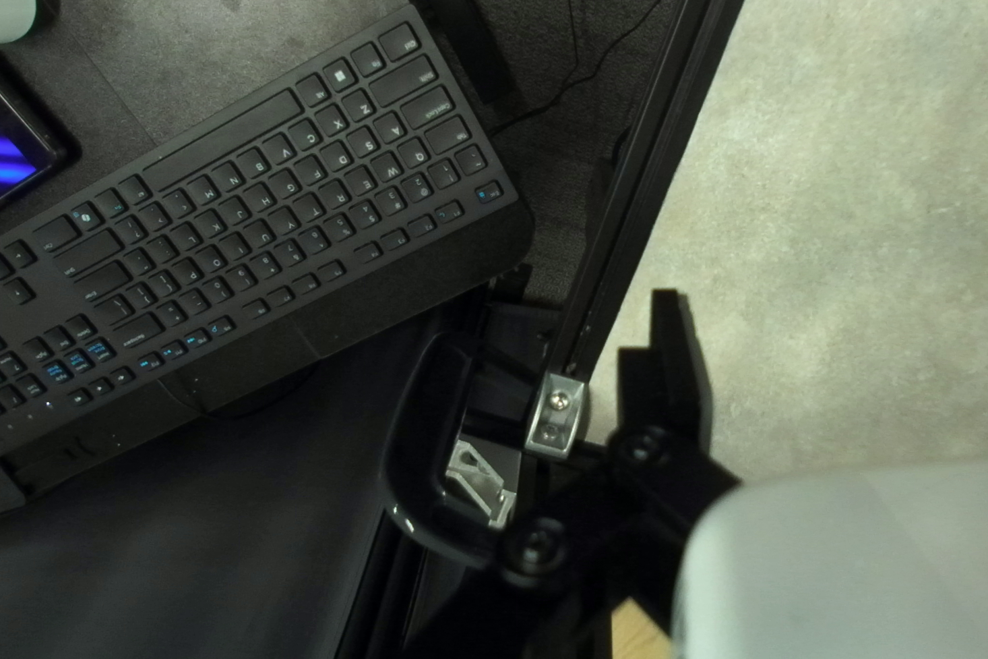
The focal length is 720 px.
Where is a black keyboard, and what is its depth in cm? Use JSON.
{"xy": [339, 169], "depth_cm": 44.0}
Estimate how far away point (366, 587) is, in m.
0.657
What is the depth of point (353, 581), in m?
0.691
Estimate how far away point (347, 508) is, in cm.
77.0
